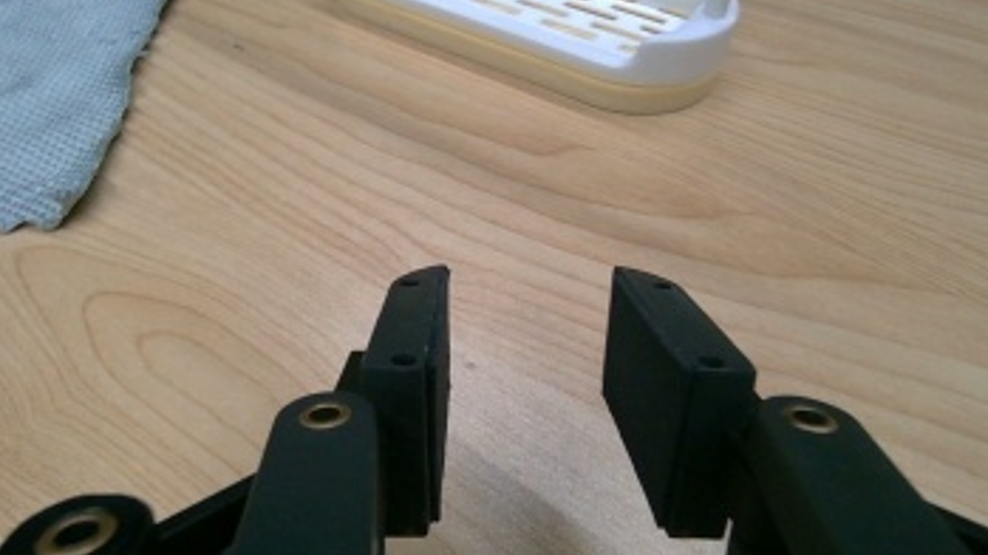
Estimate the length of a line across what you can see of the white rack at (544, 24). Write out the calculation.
Real size ≈ 11.8 cm
Opposite edges: (406, 35), (731, 35)
Size in the image = 731 - 406 = 325 px
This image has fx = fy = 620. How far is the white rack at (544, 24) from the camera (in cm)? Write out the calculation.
Distance from the camera = focal length × real size / size in the image = 620 × 11.8 / 325 = 22.5 cm
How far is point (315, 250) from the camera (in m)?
0.170
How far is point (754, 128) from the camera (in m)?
0.206
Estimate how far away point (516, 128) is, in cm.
20.4
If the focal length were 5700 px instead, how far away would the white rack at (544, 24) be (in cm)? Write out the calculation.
Distance from the camera = focal length × real size / size in the image = 5700 × 11.8 / 325 = 207.0 cm
